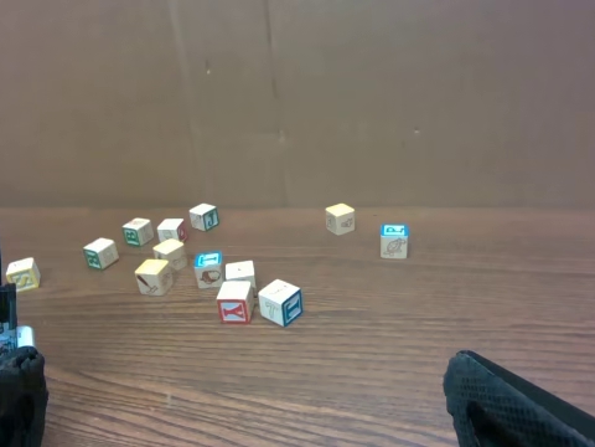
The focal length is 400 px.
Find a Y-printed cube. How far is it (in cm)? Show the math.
Location: (280, 293)
Endpoints: (261, 292), (302, 312)
Size in the image = √((302 − 261)² + (312 − 292)²) = 46 px
True size ≈ 4.6 cm
Distance from the camera = focal length × true size ÷ size in the image = 400 × 4.6 ÷ 46 = 40.0 cm
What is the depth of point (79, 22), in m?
0.63
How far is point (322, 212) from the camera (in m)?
0.62
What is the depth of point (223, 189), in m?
0.68
